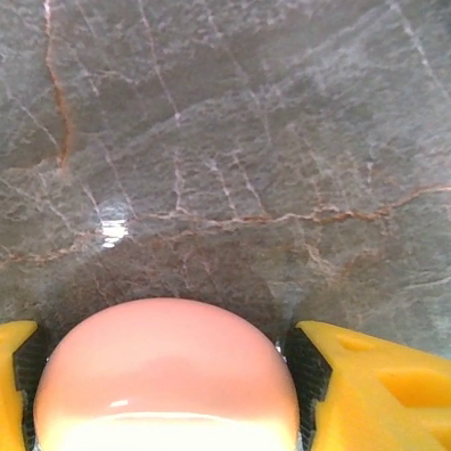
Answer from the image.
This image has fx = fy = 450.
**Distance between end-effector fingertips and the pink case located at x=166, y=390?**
About 24 mm.

